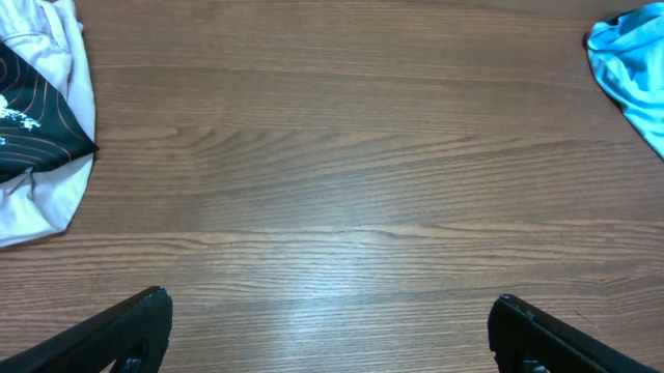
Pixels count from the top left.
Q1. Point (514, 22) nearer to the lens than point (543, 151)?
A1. No

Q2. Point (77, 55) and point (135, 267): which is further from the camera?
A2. Point (77, 55)

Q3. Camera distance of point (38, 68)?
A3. Approx. 32 cm

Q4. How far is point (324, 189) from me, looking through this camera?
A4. Approx. 38 cm

